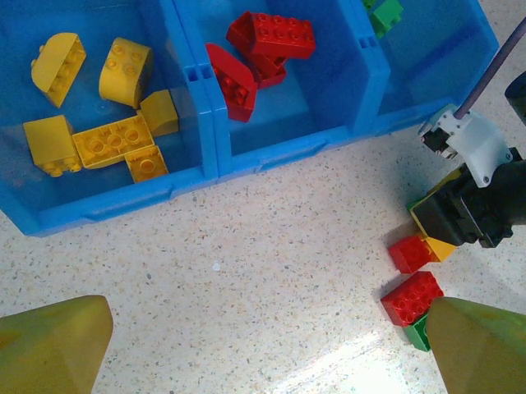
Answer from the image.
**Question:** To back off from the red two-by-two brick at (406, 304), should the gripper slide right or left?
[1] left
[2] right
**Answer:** 1

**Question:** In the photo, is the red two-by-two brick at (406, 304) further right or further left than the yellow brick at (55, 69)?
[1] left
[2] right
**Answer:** 2

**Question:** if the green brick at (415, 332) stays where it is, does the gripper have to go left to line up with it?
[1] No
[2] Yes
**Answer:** 1

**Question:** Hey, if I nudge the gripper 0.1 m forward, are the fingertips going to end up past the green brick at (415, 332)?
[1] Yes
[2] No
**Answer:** 2

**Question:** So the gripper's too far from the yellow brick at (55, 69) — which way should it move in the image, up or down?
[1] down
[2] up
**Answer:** 2

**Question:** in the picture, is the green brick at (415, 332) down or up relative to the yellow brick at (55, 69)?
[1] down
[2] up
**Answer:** 1

